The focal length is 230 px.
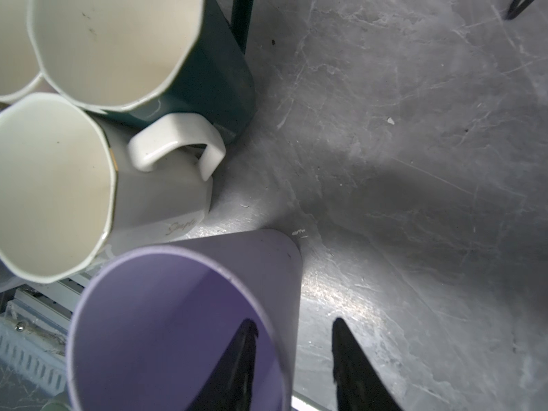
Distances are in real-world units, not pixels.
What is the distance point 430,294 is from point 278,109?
0.616 feet

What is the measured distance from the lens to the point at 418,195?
0.173 metres

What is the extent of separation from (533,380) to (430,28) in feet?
0.855

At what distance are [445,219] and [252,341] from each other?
0.166 meters

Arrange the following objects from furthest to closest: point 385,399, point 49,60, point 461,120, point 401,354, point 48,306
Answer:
point 48,306
point 401,354
point 461,120
point 49,60
point 385,399

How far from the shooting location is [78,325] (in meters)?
0.093

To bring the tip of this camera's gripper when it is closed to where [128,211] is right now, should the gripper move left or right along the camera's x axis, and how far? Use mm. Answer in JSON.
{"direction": "left", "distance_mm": 75}

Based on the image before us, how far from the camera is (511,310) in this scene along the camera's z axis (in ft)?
0.528

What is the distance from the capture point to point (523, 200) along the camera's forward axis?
6.11 inches

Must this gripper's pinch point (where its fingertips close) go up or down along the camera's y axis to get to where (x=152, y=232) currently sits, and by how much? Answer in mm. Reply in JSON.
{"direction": "up", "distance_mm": 34}

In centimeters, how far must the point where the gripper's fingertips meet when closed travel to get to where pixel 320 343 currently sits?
12.6

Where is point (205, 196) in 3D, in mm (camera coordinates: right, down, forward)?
(-54, -8, 190)

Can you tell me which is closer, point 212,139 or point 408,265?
point 212,139

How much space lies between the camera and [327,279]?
19.5cm

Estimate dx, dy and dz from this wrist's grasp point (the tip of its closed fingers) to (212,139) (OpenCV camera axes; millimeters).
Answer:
(-39, -81, 33)

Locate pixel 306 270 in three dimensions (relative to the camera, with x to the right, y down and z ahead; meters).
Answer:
(0.029, 0.052, 0.198)

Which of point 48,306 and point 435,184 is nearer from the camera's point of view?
point 435,184

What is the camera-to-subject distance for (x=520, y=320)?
0.160 metres

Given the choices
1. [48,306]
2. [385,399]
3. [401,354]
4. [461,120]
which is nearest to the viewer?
[385,399]

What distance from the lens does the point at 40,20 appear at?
0.108m

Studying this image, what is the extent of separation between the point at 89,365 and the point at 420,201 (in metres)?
0.211

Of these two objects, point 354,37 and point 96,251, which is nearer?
point 96,251

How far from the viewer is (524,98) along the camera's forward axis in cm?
15.1

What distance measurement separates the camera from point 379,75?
17.6 cm

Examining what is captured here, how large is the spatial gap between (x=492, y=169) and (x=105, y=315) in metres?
0.248

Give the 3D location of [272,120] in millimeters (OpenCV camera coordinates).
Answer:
(0, -70, 199)

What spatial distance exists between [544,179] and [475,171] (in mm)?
46
